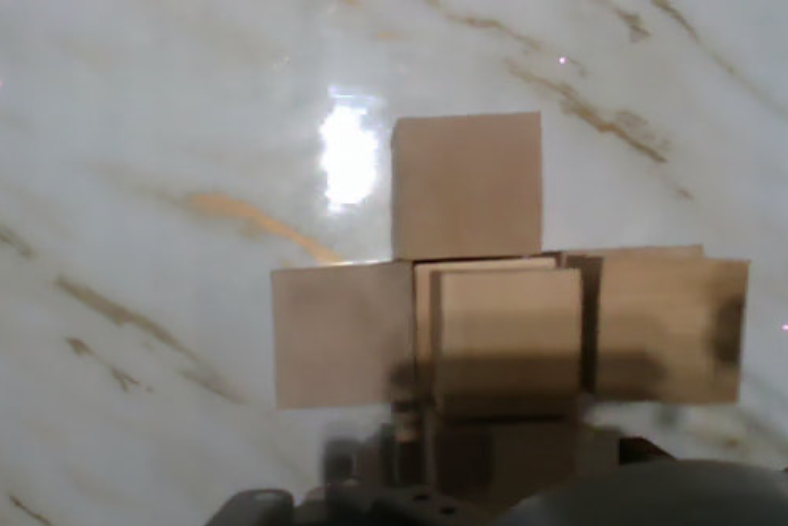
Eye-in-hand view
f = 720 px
What's the minimum gripper opening that fits around the block at column 469, row 156? 2.4 in
depth from camera for the block at column 469, row 156 11.4 in
